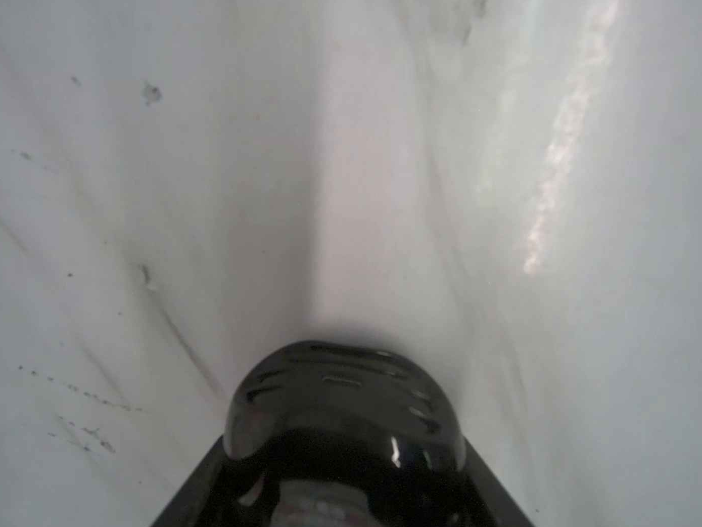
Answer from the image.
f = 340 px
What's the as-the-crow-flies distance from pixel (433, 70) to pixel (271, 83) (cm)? 3.3 centimeters
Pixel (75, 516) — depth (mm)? 147 millimeters
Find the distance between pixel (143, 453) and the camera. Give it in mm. 124 millimeters
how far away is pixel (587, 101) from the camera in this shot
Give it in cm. 6.5 centimeters
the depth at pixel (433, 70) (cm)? 6.7 centimeters
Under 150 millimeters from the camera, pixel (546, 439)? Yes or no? yes
